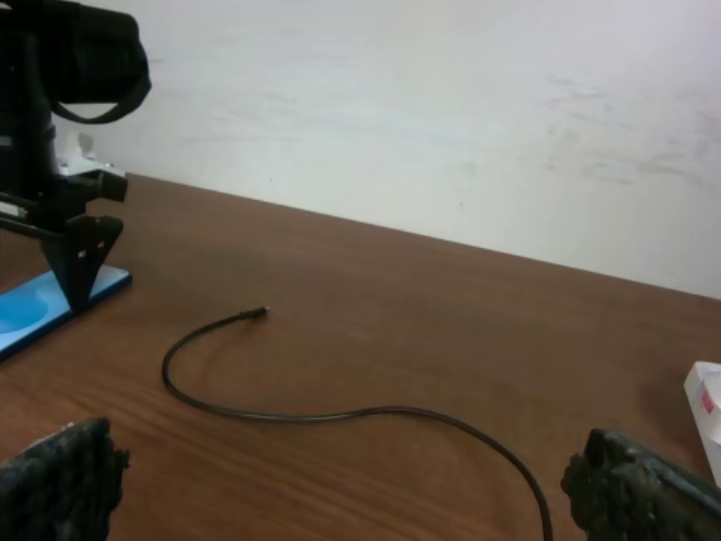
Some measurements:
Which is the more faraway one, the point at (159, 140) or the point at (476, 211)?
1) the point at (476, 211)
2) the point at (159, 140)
2)
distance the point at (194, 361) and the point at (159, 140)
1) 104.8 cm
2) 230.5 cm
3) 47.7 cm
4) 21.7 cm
3)
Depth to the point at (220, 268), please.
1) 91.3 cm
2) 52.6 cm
2)
